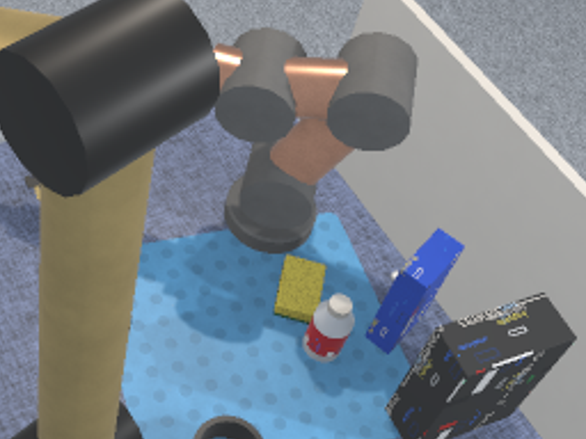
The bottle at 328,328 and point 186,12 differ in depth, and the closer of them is point 186,12.
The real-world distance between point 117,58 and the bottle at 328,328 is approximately 0.8 meters.
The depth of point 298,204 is 1.4 meters.
